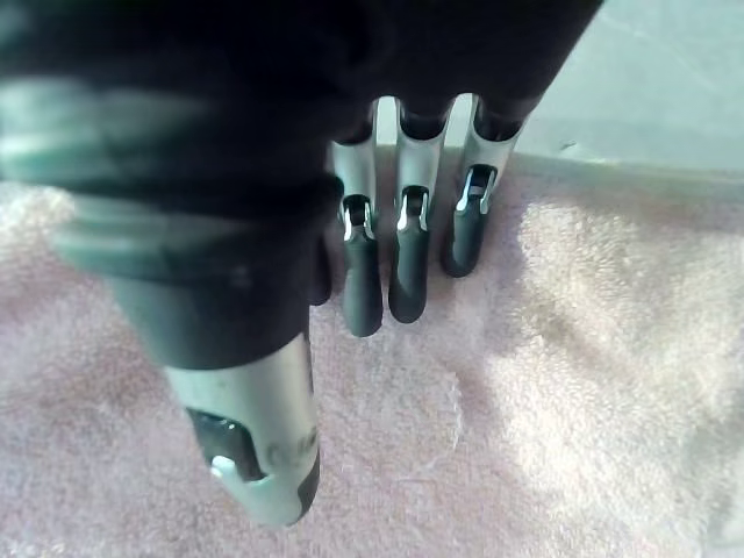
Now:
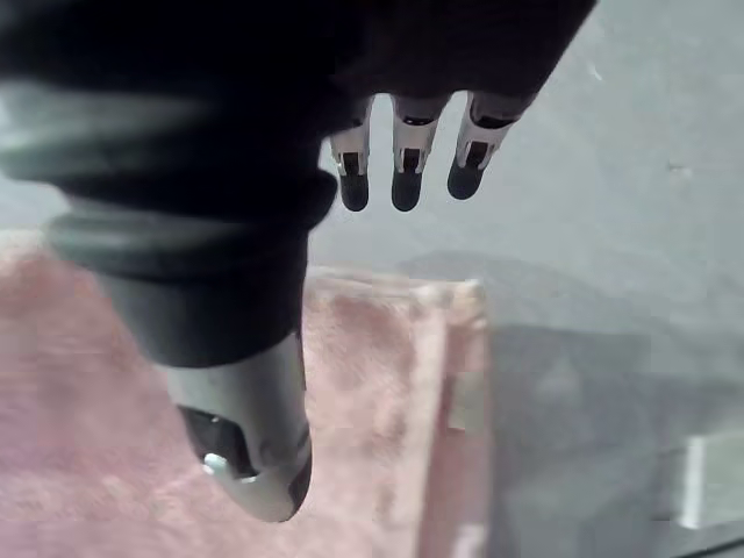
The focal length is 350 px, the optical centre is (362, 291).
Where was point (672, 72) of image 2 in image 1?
out of view
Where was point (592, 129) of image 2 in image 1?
out of view
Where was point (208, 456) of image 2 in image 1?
on the gripper
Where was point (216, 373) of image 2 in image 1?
on the gripper
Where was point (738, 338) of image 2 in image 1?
out of view
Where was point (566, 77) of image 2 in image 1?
out of view
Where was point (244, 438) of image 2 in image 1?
on the gripper
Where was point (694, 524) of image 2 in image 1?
out of view
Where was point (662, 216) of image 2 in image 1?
out of view
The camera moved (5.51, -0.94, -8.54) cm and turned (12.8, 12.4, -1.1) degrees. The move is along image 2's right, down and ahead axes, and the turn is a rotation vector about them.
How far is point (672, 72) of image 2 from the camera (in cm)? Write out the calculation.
In image 1: out of view, so can't triangulate
Depth ≈ 35.2 cm
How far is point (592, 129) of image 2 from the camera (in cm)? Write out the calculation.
In image 1: out of view, so can't triangulate
Depth ≈ 31.8 cm
